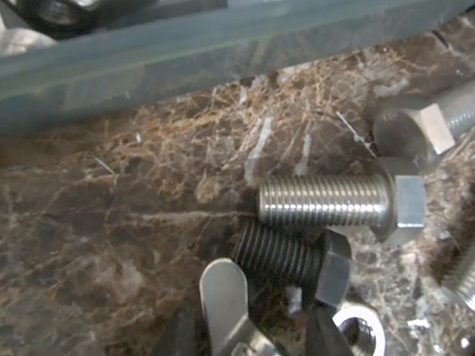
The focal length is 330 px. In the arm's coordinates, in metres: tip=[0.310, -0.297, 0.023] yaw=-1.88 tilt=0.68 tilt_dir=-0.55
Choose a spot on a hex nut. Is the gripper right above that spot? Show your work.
Hex nut: at (360, 336)
Where the gripper would land: (249, 327)
Offset right in the image ≈ 0.039 m
Offset up in the image ≈ -0.007 m
Image right, in the arm's axes = (cos(yaw), sin(yaw)) = (cos(-1.88), sin(-1.88)) = (-0.304, -0.953)
Image up, in the arm's axes = (-sin(yaw), cos(yaw)) = (0.953, -0.304)
Move = offset right × image right + offset up × image up = 0.039 × (-0.304, -0.953) + (-0.007) × (0.953, -0.304) = (-0.019, -0.035) m
Target = tip + move = (0.310, -0.297) + (-0.019, -0.035) = (0.291, -0.332) m
Distance to move = √((-0.019)² + (-0.035)²) = 0.040 m
Lined up (within 0.02 m)? 0.040 ≥ 0.02, so no
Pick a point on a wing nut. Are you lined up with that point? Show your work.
Wing nut: at (241, 350)
Where the gripper would land: (249, 327)
Offset right in the image ≈ -0.002 m
Offset up in the image ≈ -0.006 m
Image right, in the arm's axes = (cos(yaw), sin(yaw)) = (cos(-1.88), sin(-1.88)) = (-0.304, -0.953)
Image up, in the arm's axes = (-sin(yaw), cos(yaw)) = (0.953, -0.304)
Move = offset right × image right + offset up × image up = -0.002 × (-0.304, -0.953) + (-0.006) × (0.953, -0.304) = (-0.005, 0.004) m
Target = tip + move = (0.310, -0.297) + (-0.005, 0.004) = (0.305, -0.293) m
Distance to move = √((-0.005)² + 0.004²) = 0.006 m
Lined up (within 0.02 m)? 0.006 < 0.02, so yes
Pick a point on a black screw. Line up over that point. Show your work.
Black screw: at (285, 261)
Where the gripper would land: (249, 327)
Offset right in the image ≈ 0.010 m
Offset up in the image ≈ 0.018 m
Image right, in the arm's axes = (cos(yaw), sin(yaw)) = (cos(-1.88), sin(-1.88)) = (-0.304, -0.953)
Image up, in the arm's axes = (-sin(yaw), cos(yaw)) = (0.953, -0.304)
Move = offset right × image right + offset up × image up = 0.010 × (-0.304, -0.953) + 0.018 × (0.953, -0.304) = (0.014, -0.015) m
Target = tip + move = (0.310, -0.297) + (0.014, -0.015) = (0.324, -0.312) m
Distance to move = √(0.014² + (-0.015)²) = 0.021 m
Already lined up (within 0.02 m)? 0.021 ≥ 0.02, so no
